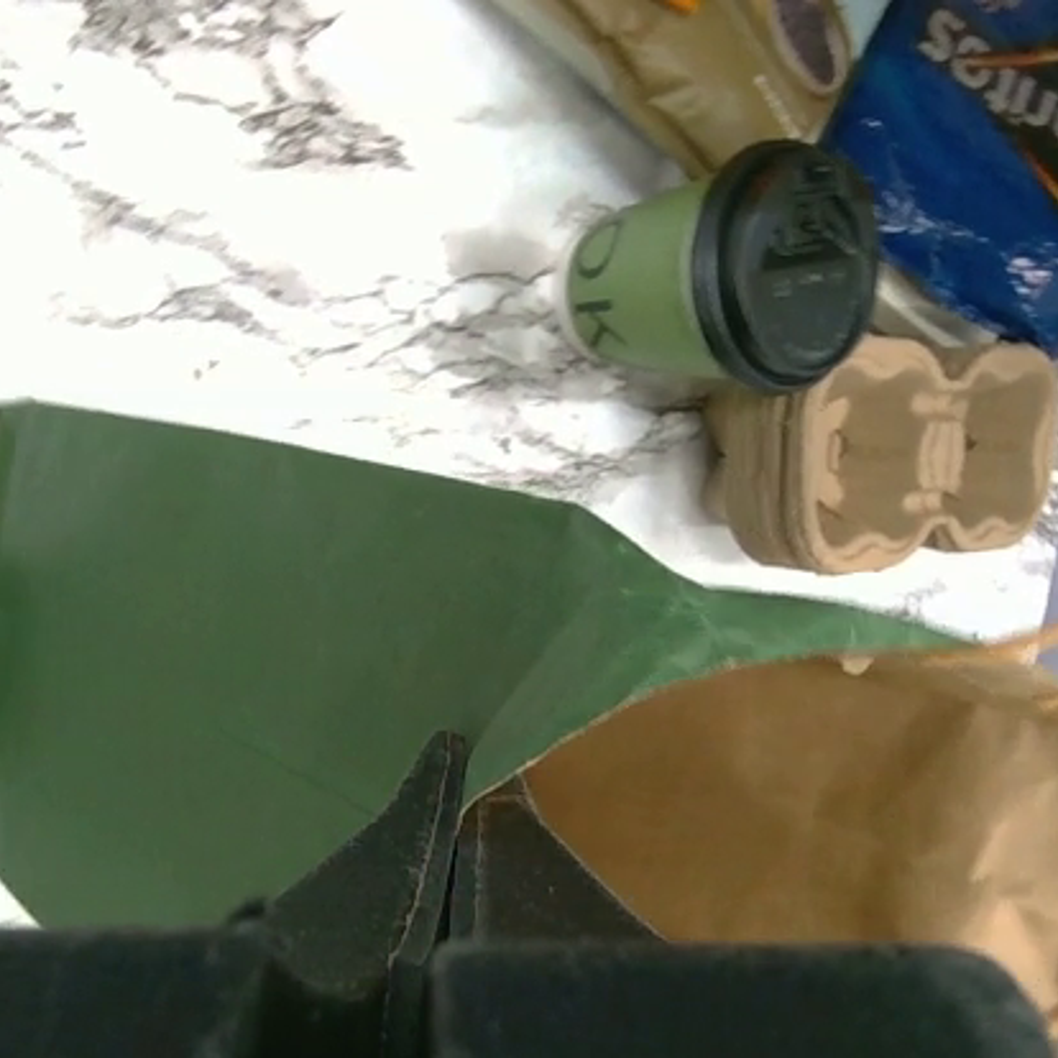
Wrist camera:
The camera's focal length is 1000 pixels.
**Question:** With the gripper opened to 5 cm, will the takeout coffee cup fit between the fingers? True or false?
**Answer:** False.

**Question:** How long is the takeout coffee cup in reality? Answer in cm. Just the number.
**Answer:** 11.8

